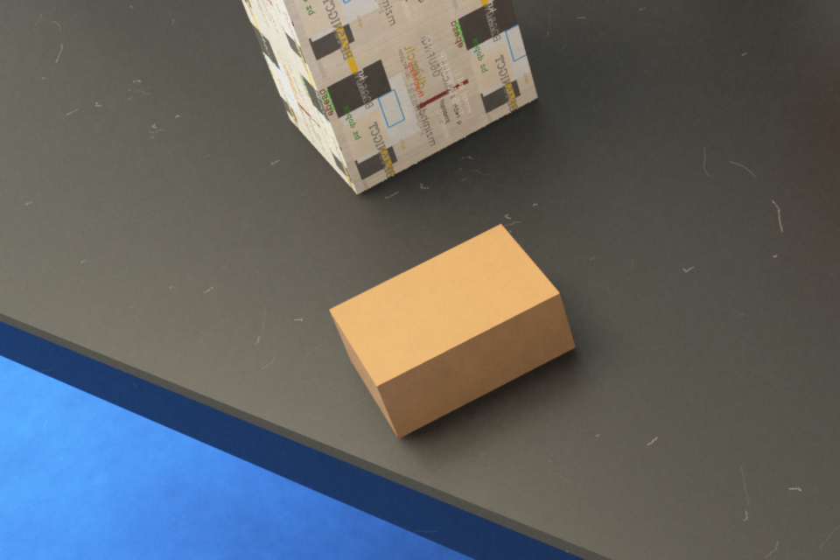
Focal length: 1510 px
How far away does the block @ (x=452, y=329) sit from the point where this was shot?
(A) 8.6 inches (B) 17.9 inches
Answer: B
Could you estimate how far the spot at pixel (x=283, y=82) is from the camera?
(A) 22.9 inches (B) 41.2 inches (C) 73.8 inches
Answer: A
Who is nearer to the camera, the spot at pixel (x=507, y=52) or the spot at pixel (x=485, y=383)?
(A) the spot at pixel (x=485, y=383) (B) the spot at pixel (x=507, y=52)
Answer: A
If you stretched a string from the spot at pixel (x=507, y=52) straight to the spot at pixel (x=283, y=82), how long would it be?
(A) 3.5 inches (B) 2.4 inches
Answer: A
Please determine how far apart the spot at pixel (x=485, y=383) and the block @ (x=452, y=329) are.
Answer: 0.8 inches
